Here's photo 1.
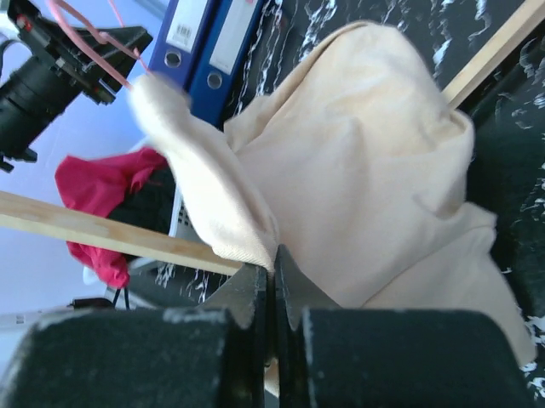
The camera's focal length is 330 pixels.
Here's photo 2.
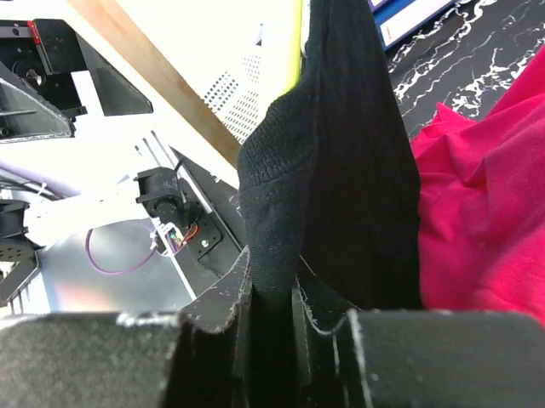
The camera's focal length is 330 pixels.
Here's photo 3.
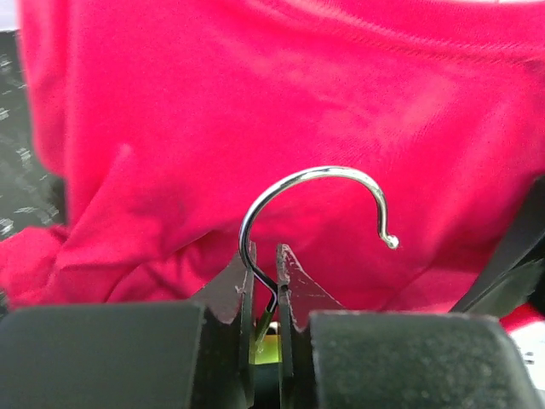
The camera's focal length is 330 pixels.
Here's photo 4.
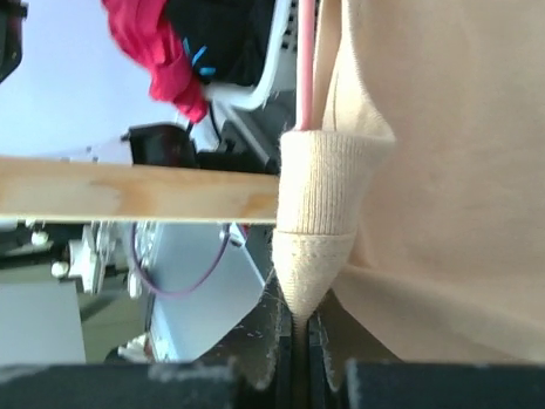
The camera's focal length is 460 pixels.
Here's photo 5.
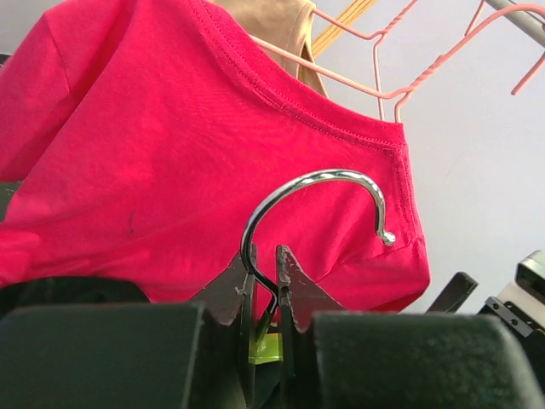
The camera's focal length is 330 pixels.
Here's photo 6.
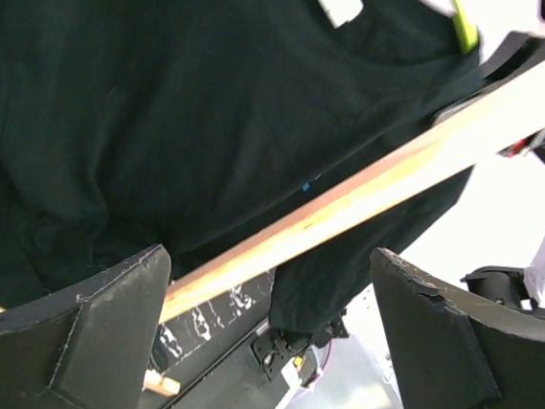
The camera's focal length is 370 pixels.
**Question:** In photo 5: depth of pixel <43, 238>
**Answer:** 35.9 cm.

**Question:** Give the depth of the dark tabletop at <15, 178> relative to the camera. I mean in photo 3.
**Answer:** 42.1 cm.

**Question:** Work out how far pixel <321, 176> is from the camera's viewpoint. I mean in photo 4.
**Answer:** 9.8 cm.

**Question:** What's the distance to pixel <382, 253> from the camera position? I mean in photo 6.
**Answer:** 13.6 cm.

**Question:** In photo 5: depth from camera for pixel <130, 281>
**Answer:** 39.0 cm.

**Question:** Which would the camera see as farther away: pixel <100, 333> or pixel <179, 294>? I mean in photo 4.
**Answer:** Pixel <100, 333>.

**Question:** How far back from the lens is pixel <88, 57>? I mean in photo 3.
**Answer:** 20.0 cm.

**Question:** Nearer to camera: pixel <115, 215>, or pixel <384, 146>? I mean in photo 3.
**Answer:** Pixel <384, 146>.

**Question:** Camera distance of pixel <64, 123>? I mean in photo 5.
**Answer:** 31.1 cm.

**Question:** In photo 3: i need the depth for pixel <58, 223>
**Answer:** 42.3 cm.

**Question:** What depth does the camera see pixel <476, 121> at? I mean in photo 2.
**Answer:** 55.0 cm.

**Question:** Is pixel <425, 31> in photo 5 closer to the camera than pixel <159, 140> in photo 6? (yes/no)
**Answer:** No.

